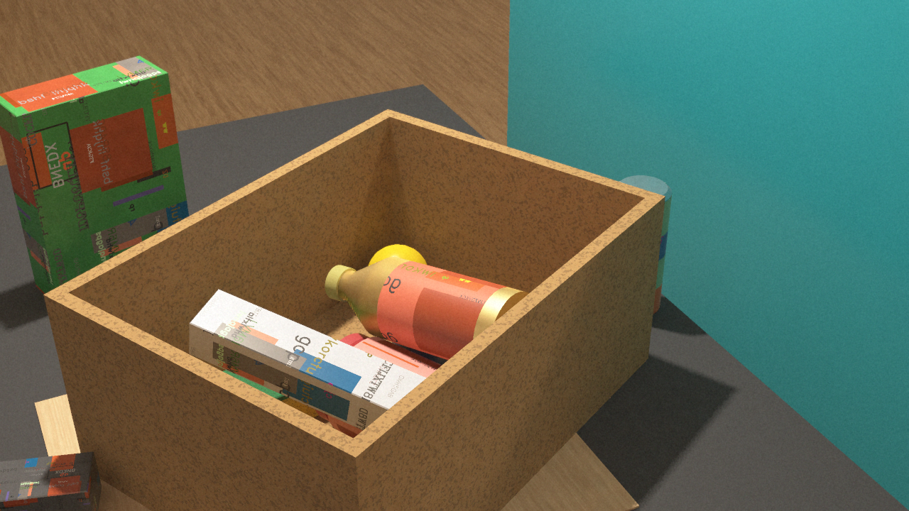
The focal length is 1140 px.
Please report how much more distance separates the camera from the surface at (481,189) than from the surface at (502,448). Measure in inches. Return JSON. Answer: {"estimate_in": 8.4}
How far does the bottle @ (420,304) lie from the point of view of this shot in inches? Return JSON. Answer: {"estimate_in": 35.2}
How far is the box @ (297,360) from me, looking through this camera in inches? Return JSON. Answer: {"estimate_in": 33.1}
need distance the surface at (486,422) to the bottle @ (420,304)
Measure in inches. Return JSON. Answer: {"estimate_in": 4.8}
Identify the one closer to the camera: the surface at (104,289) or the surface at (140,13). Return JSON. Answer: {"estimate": "surface at (104,289)"}
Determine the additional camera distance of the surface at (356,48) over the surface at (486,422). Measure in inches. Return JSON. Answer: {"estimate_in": 107.0}
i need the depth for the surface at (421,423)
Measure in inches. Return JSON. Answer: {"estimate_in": 29.1}
